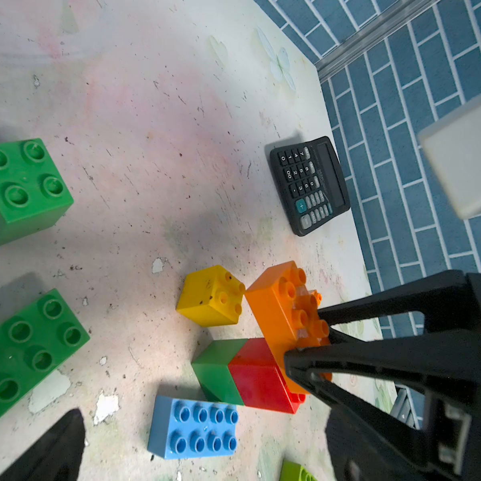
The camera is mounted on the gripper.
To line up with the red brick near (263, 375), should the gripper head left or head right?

right

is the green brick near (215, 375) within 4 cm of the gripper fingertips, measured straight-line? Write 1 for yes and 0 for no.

0

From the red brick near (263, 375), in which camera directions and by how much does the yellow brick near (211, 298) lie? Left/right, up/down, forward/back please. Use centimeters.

3.2 cm to the left, then 4.1 cm up, then 2.2 cm forward

